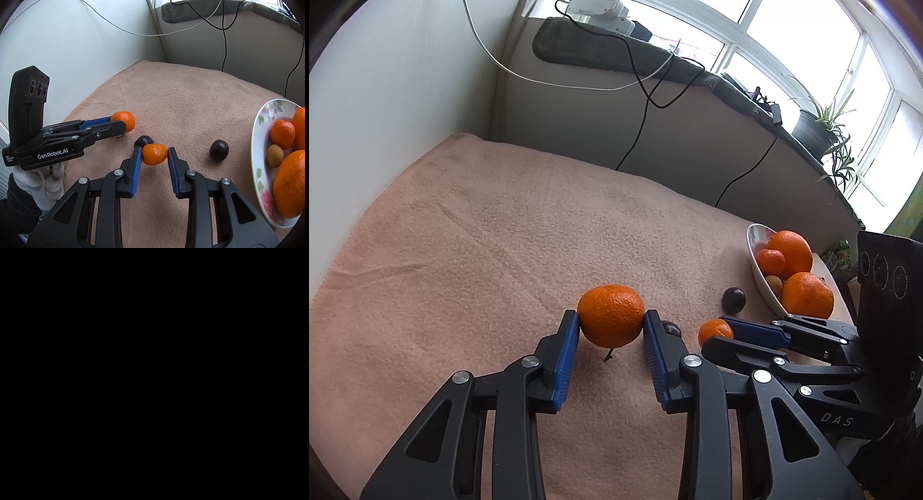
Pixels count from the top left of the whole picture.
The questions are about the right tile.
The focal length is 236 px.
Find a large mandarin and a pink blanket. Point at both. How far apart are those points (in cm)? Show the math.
Large mandarin: at (610, 307), depth ≈ 11.6 cm
Pink blanket: at (481, 239), depth ≈ 15.9 cm
Offset in the image plane ≈ 10.6 cm
Depth offset = 15.9 - 11.6 = 4.3 cm
Straight-line distance = sqrt(offset in the image plane^2 + depth offset^2) = sqrt(10.6^2 + 4.3^2) = 11.4 cm
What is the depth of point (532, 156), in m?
0.255
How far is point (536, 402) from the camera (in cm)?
6.5
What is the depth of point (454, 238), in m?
0.149
